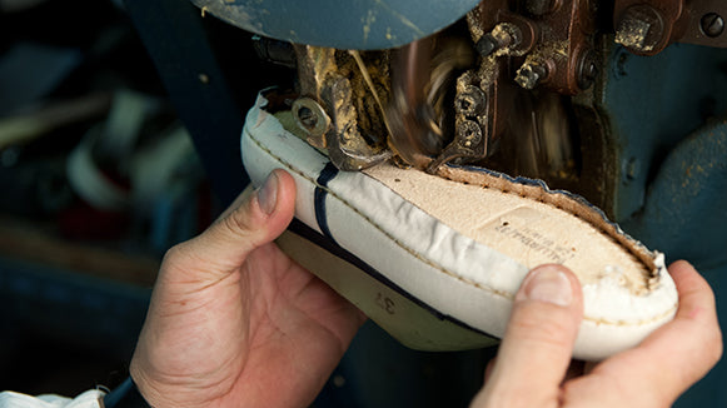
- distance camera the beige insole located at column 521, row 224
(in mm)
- About 683 millimetres
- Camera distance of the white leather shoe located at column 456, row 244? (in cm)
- About 66.7 centimetres
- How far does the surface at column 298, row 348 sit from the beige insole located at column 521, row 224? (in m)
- About 0.252 metres
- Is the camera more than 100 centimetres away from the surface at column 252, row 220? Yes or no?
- No
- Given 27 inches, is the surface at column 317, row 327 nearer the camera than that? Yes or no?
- No
